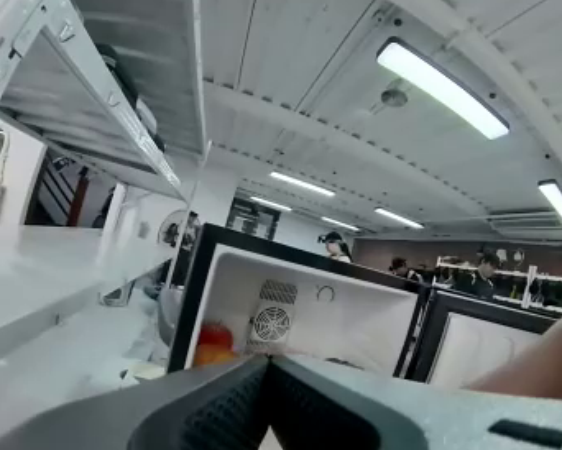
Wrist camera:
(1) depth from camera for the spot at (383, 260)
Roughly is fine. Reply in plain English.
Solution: Somewhere near 4.9 m.
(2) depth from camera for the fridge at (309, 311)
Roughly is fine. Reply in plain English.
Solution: Somewhere near 0.6 m.
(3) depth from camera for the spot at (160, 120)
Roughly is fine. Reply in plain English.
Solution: Somewhere near 1.4 m.
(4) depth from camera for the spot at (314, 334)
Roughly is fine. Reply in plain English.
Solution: Somewhere near 0.6 m.
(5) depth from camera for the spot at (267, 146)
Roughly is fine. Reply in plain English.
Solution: Somewhere near 4.0 m.
